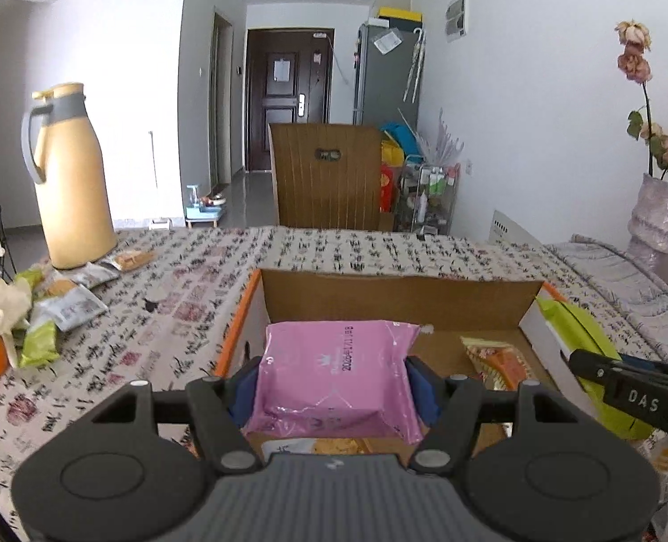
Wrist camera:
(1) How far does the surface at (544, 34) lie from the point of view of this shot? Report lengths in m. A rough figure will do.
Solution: 0.88 m
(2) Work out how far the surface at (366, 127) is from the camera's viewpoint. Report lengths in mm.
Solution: 1092 mm
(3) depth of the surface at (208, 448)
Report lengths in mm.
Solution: 60 mm
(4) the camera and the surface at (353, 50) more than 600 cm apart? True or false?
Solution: false
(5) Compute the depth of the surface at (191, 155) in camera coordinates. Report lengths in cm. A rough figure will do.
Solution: 260 cm
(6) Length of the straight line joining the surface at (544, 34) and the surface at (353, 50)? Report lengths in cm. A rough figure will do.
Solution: 354 cm
